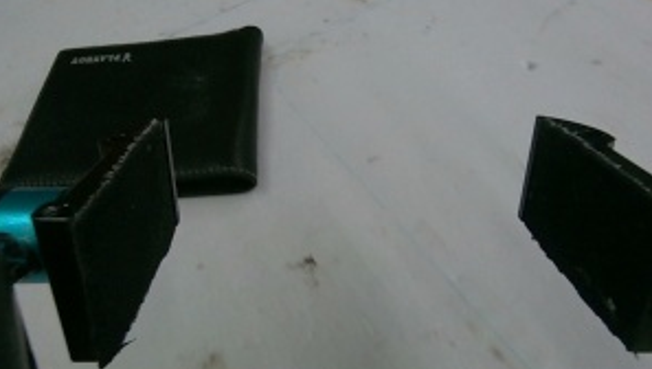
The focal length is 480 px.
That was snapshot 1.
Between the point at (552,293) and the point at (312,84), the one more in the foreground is the point at (552,293).
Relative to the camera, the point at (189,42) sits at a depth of twenty-five centimetres.
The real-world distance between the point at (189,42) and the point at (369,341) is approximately seventeen centimetres.
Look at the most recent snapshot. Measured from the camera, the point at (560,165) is ten centimetres away.
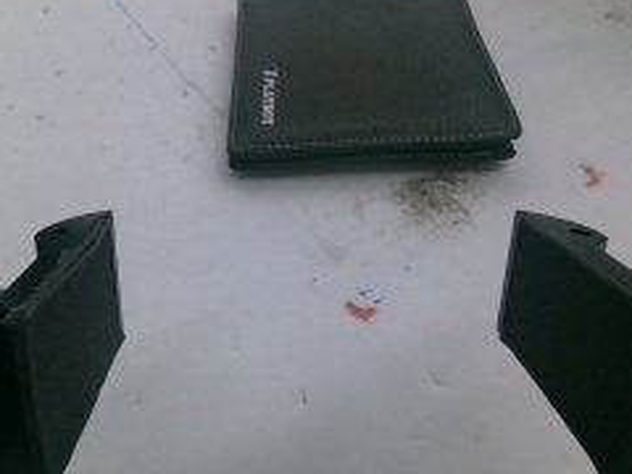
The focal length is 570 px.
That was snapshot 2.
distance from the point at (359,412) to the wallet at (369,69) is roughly thirteen centimetres
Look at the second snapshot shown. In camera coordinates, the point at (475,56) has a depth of twenty-two centimetres.
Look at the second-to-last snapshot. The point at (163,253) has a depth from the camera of ten centimetres.
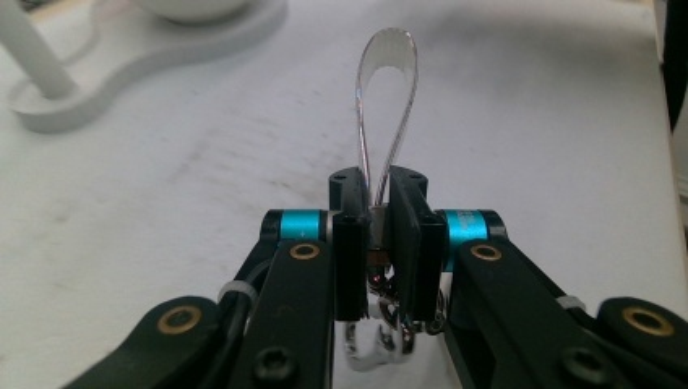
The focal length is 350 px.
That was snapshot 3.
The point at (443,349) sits fourteen centimetres from the camera.
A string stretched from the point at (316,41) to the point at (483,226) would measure twenty-six centimetres.
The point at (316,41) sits thirty centimetres from the camera.
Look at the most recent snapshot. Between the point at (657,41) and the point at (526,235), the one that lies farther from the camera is the point at (657,41).
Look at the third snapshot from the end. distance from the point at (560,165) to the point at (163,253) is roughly eight centimetres
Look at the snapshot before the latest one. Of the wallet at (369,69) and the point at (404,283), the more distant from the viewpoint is the wallet at (369,69).
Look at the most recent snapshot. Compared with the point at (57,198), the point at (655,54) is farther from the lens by nine centimetres.
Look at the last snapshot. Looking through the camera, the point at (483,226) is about eight centimetres away.
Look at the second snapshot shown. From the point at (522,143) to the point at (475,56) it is four centimetres.
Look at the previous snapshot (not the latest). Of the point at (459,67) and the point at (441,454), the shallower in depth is the point at (441,454).
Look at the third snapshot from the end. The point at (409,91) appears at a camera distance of twenty-four centimetres.
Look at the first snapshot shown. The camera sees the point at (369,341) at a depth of seventeen centimetres.
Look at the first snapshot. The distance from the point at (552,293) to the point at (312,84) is fourteen centimetres.
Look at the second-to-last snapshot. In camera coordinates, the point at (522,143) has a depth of twenty-one centimetres.
